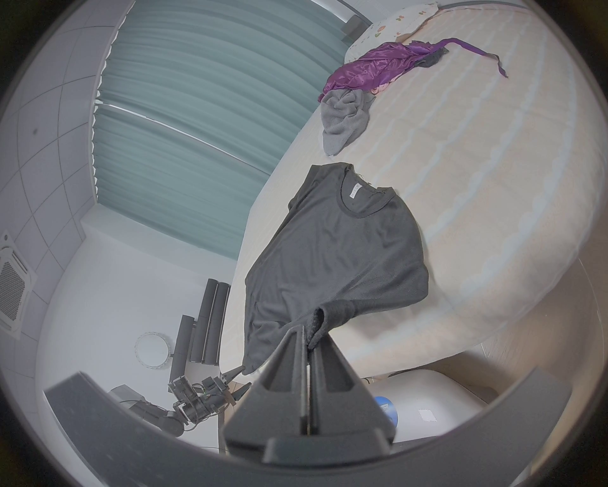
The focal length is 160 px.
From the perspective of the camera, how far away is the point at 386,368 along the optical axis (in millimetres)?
154

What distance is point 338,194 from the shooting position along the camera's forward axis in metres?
0.36

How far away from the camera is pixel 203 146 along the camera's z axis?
1398 millimetres

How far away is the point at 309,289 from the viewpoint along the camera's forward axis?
0.32 meters

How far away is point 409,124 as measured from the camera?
0.24m

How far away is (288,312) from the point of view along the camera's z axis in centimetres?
35.1

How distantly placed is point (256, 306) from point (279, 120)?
160.9 cm

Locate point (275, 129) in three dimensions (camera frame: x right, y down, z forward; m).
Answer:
(-0.272, -1.107, 1.396)

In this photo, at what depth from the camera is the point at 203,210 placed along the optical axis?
1.95 metres

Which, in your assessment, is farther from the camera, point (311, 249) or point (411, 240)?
point (311, 249)

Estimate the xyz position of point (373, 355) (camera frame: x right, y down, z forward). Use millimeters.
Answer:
(87, 139, 170)

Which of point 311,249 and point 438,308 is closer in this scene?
point 438,308

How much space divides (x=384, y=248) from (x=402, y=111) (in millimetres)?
315

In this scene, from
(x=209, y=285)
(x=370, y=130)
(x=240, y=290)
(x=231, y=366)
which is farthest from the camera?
(x=209, y=285)

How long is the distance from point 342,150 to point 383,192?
0.26 meters

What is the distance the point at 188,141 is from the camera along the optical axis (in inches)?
52.04

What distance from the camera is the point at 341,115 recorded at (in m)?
0.37

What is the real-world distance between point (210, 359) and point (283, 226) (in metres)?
2.13

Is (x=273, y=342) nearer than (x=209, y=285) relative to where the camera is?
Yes

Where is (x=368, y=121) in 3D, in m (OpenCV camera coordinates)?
(0.176, -0.329, 0.363)

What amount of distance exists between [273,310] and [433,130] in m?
0.51

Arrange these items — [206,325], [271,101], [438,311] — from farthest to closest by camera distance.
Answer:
[206,325]
[271,101]
[438,311]

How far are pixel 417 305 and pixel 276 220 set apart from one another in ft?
1.94
